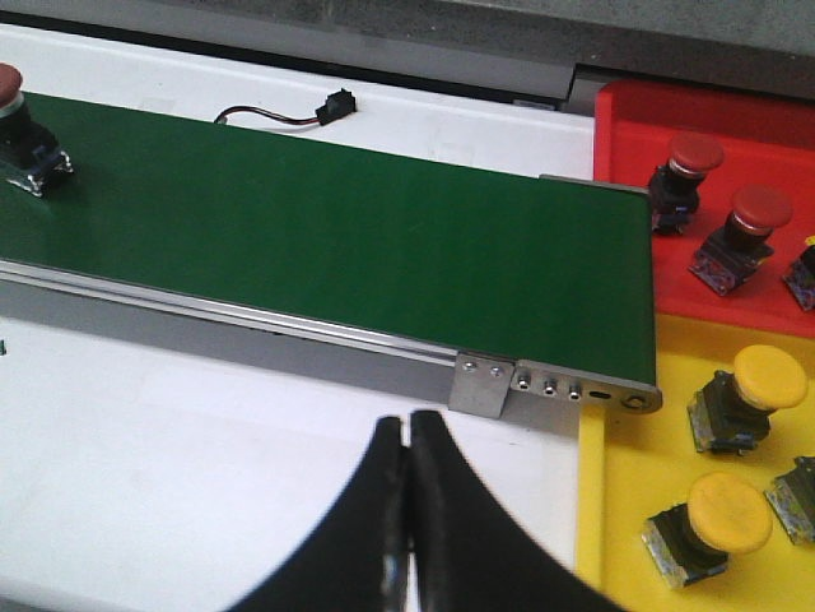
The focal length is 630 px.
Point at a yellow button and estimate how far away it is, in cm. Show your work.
Position in the image: (771, 381)
Endpoints: (735, 376), (806, 376)
Apparent span = 806 − 735 = 71 px
Actual span ≈ 3.7 cm
Depth = focal length × actual span ÷ apparent span = 630 × 3.7 ÷ 71 = 32.8 cm
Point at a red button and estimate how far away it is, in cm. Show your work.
Position in the image: (697, 152)
Endpoints: (670, 153), (723, 153)
Apparent span = 723 − 670 = 53 px
Actual span ≈ 3.6 cm
Depth = focal length × actual span ÷ apparent span = 630 × 3.6 ÷ 53 = 42.8 cm
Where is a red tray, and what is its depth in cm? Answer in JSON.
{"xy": [765, 134], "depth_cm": 56.0}
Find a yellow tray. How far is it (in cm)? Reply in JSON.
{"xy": [641, 462], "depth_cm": 38.9}
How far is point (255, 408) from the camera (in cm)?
40.5
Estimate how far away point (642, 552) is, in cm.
35.7
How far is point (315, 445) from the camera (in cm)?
39.2
